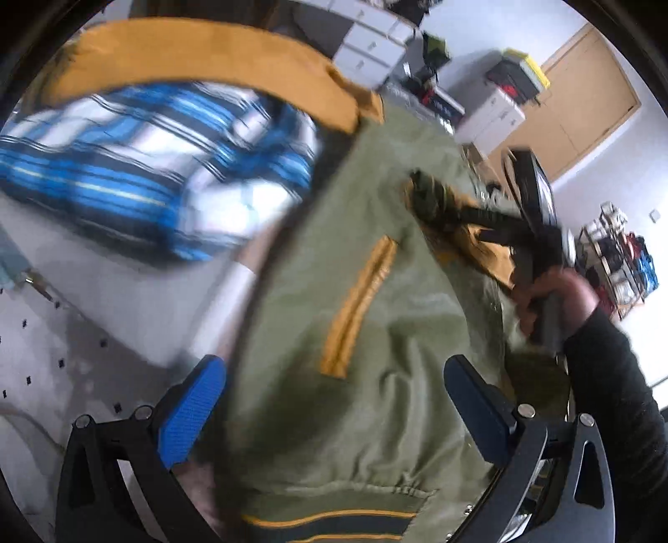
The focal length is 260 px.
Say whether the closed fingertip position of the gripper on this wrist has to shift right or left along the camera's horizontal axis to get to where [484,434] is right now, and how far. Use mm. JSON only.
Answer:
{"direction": "right", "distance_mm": 51}

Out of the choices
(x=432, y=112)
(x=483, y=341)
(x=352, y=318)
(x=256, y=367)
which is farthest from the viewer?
(x=432, y=112)

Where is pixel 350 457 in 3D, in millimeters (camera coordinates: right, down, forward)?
(9, 98, 123)

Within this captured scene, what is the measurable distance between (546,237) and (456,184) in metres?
0.23

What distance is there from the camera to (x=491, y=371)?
0.22 m

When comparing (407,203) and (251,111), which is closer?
(251,111)

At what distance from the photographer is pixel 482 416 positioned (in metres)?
0.07

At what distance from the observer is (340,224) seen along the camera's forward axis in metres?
0.19

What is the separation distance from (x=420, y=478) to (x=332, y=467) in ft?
0.23

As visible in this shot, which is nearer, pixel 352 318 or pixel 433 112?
pixel 352 318

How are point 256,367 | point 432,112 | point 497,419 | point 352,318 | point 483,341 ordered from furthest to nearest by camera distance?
point 432,112, point 483,341, point 352,318, point 256,367, point 497,419

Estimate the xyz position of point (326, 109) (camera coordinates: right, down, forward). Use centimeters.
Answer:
(-0.8, -15.8, 19.6)

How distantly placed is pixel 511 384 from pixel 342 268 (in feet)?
0.80

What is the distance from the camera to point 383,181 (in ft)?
0.88

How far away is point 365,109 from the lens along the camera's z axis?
23.8 cm

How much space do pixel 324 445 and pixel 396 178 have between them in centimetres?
28.5

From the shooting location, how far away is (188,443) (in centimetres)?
6.6

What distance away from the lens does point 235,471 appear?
0.323 feet

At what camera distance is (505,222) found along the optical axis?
0.746 feet

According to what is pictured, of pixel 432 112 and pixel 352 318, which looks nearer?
pixel 352 318

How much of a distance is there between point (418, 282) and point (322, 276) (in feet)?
0.31

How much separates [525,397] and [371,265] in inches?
9.39

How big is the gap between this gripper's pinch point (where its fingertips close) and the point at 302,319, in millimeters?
31

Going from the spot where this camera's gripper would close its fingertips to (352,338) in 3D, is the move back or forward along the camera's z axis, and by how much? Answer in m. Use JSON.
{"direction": "forward", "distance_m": 0.029}

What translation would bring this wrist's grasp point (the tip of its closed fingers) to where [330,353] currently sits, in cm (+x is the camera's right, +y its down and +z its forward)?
(-0.3, 0.6, 1.9)

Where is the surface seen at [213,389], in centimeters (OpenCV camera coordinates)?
(-5.0, 4.3, 9.2)

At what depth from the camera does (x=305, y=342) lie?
0.15 metres
